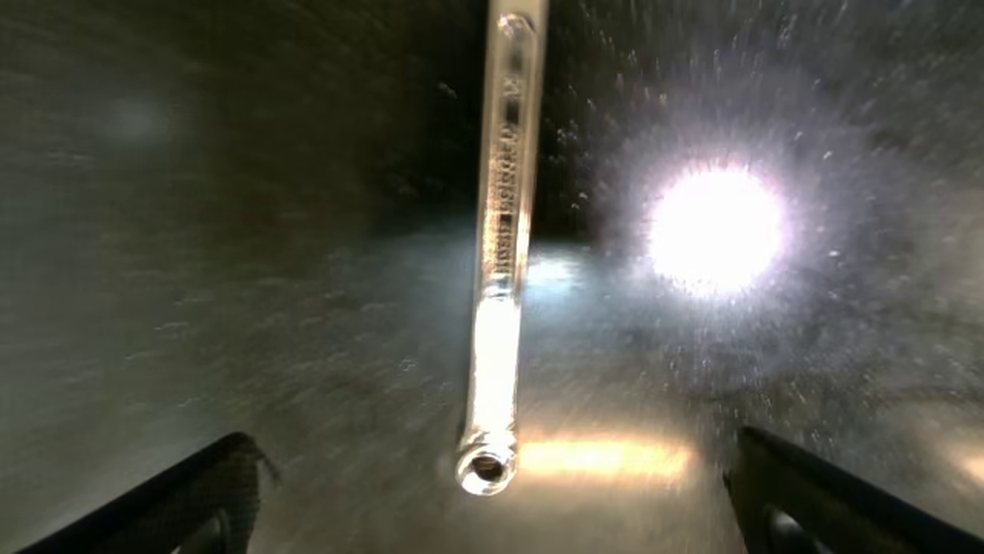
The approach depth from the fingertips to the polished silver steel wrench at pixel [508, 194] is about 57 mm.
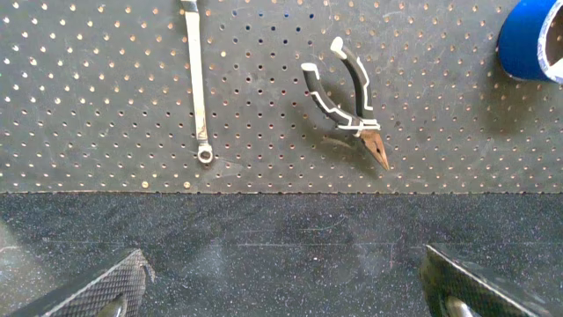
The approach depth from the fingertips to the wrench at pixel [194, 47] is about 234 mm.
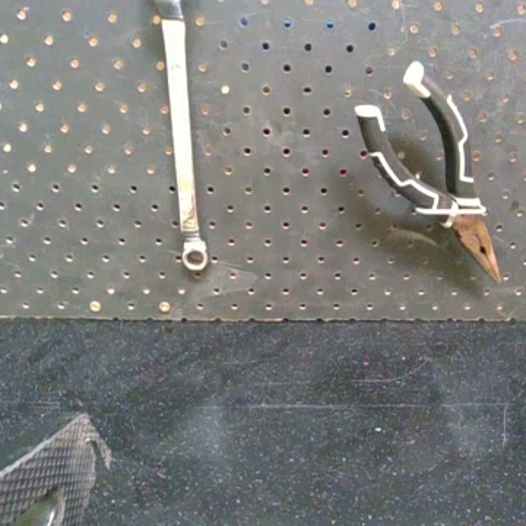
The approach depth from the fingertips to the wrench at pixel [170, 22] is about 232 mm.
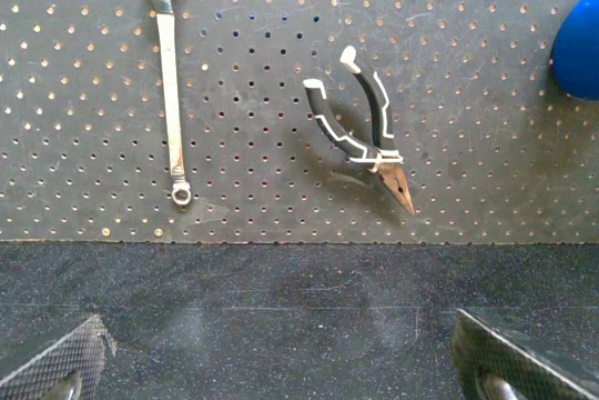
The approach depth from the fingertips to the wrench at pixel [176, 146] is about 231 mm.
